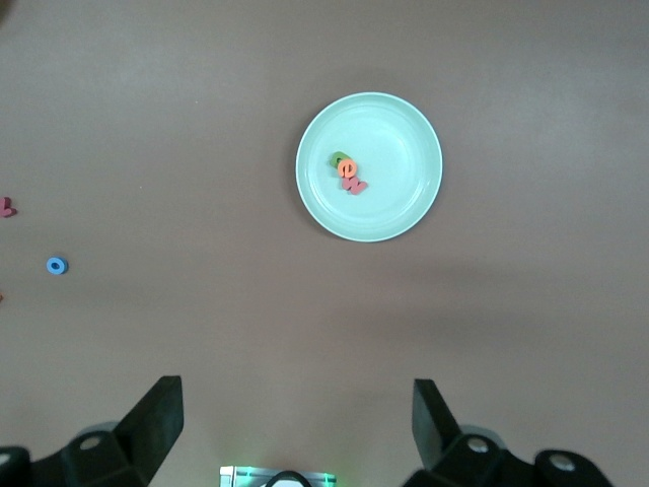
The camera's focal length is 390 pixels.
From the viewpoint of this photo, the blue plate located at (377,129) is 21 inches away.
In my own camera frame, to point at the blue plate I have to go up.
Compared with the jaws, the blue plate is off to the right.
